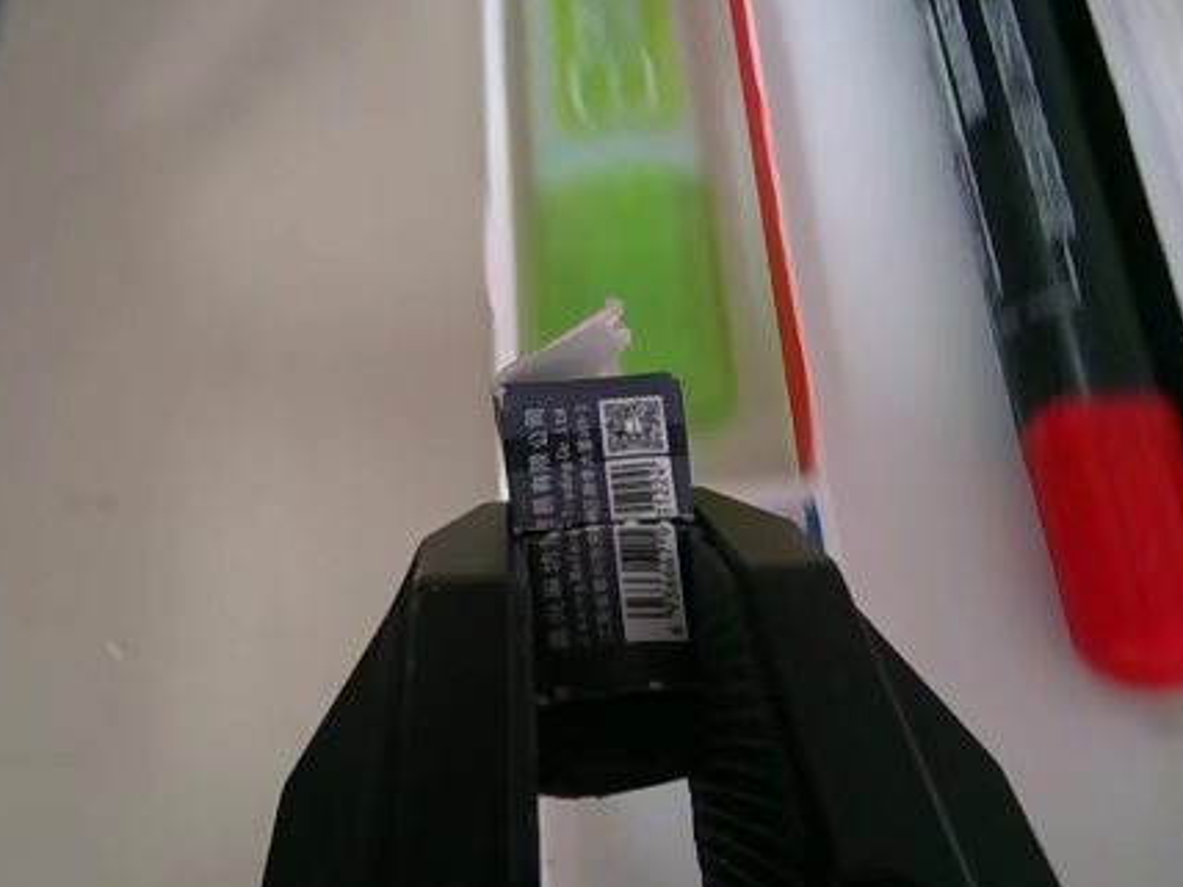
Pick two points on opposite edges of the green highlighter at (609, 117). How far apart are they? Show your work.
True size ≈ 2.6 cm
Opposite edges: (530, 126), (695, 109)
Size in the image = sqrt((695 - 530)^2 + (126 - 109)^2) = 166 px
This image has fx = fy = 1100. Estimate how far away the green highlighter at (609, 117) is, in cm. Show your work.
Depth = focal length * true size / size in the image = 1100 * 2.6 / 166 = 17.2 cm
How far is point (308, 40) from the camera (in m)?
0.19
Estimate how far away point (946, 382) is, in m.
0.16
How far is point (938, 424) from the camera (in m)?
0.15
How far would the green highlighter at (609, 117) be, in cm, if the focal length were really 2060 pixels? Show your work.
Depth = focal length * true size / size in the image = 2060 * 2.6 / 166 = 32.3 cm
